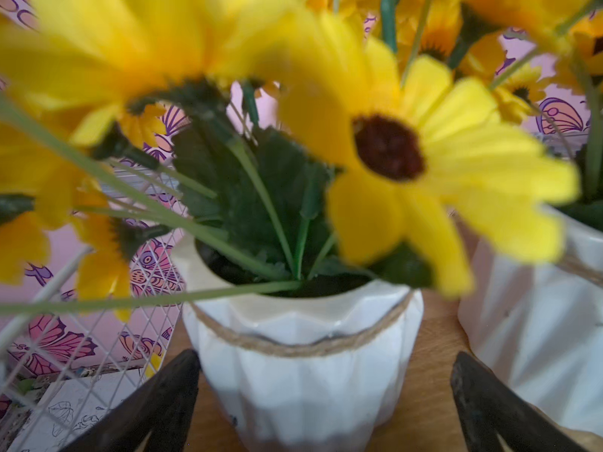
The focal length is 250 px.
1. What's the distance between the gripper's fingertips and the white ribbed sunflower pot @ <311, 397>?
approximately 0.025 m
